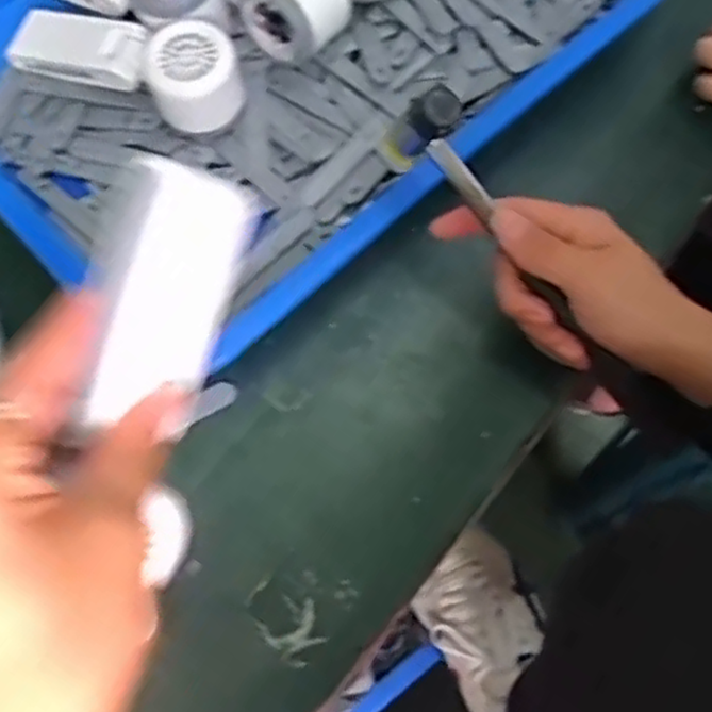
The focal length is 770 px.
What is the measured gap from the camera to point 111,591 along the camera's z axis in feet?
0.719

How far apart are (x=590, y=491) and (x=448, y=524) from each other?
2.627ft

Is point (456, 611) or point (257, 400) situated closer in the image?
point (257, 400)

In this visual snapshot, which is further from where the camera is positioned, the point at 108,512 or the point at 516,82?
the point at 516,82

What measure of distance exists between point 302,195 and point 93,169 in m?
0.144

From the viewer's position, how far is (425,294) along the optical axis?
491 millimetres

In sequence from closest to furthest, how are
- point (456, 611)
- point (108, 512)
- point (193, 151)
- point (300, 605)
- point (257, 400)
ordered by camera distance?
point (108, 512) → point (300, 605) → point (257, 400) → point (193, 151) → point (456, 611)

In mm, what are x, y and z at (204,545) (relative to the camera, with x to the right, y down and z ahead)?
(-83, 105, 427)

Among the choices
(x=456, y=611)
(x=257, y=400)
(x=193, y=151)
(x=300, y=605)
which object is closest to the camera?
(x=300, y=605)

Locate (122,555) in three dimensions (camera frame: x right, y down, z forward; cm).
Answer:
(-6.8, 5.8, 22.6)

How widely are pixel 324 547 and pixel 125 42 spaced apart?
1.135ft

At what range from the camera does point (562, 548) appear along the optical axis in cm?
116.5

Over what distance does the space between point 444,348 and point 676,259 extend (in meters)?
0.176

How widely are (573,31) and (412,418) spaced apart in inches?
12.00

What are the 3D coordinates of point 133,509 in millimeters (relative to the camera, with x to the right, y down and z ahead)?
(-70, 48, 242)

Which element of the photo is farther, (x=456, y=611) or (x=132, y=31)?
(x=456, y=611)

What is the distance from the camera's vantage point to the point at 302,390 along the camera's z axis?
469 mm

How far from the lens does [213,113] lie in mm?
487

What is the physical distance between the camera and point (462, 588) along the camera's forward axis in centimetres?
68.8

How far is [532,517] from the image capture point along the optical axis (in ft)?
3.857

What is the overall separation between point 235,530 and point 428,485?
0.112m

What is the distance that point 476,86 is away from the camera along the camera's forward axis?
1.742 feet

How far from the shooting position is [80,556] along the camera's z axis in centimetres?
21.6
